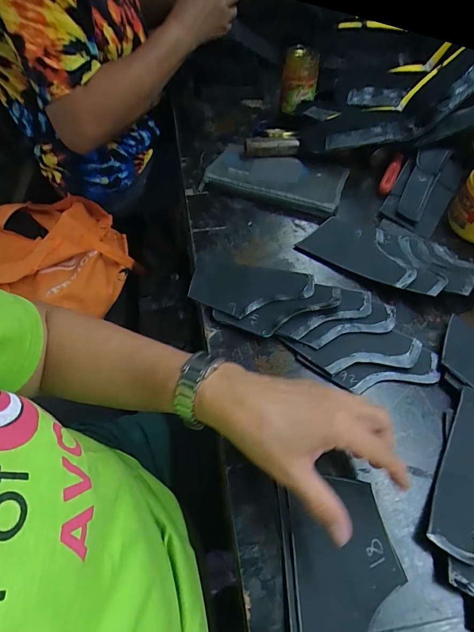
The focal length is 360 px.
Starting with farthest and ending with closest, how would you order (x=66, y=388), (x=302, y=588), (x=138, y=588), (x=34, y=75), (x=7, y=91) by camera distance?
(x=7, y=91) > (x=34, y=75) > (x=66, y=388) > (x=302, y=588) > (x=138, y=588)

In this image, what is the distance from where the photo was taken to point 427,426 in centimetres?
34.7

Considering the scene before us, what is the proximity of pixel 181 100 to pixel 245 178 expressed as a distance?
0.328m

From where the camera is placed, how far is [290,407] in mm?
255

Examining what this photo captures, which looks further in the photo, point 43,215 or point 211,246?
point 43,215

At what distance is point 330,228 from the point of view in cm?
49.1

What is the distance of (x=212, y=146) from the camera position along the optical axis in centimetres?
62.2

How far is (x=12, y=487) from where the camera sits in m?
0.174

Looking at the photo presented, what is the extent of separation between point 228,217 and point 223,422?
1.106 feet

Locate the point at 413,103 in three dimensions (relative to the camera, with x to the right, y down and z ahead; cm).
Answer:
(26.4, -31.9, 54.0)

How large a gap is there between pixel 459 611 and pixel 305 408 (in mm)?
193

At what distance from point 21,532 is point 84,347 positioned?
0.163 m

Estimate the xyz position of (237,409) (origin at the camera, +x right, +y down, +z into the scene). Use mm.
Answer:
(1, 66, 255)

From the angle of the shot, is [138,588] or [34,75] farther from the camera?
[34,75]

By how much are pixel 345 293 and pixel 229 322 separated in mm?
138

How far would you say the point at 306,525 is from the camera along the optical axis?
289 millimetres

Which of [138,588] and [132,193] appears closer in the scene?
[138,588]

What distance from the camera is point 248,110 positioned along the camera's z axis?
0.669m

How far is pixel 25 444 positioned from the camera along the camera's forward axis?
19.6 cm

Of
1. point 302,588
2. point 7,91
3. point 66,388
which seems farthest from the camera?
point 7,91

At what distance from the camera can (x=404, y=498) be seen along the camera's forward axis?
309 millimetres

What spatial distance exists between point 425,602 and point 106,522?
0.795ft

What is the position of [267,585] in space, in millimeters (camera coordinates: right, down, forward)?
(23, 206, 274)
